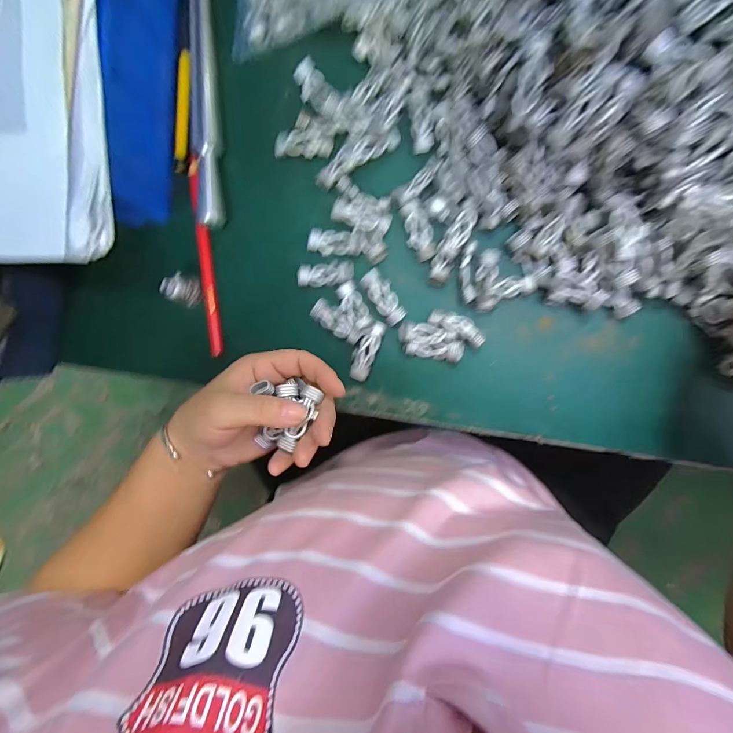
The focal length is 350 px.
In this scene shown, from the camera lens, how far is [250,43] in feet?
0.917

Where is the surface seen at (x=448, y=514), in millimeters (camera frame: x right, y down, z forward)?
(55, 99, 233)

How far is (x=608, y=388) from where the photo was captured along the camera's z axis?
279 mm

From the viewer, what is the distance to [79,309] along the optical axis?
0.338 m

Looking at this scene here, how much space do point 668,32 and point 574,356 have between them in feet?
0.658

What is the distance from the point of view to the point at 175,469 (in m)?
0.250

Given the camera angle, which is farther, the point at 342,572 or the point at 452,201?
the point at 452,201

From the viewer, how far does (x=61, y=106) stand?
207 mm

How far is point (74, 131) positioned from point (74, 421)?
1.386 m

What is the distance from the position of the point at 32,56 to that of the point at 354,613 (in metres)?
0.357

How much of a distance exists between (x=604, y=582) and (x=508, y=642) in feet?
0.219

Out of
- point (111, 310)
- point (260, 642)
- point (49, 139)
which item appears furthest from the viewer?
point (111, 310)

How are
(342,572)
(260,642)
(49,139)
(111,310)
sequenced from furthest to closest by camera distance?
(111,310) > (49,139) > (342,572) > (260,642)

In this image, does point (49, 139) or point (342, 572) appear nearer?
point (342, 572)

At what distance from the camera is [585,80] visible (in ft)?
0.706

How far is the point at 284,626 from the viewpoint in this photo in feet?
0.491

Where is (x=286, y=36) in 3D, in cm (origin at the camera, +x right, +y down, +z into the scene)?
(-6.4, -26.3, 27.9)

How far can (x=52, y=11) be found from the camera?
203 mm

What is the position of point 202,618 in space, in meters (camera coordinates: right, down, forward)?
(-0.072, 0.111, 0.154)

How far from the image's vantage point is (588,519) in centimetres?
42.7

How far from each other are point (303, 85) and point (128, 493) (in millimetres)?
343

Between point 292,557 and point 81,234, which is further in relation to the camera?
point 81,234

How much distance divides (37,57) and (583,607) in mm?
431
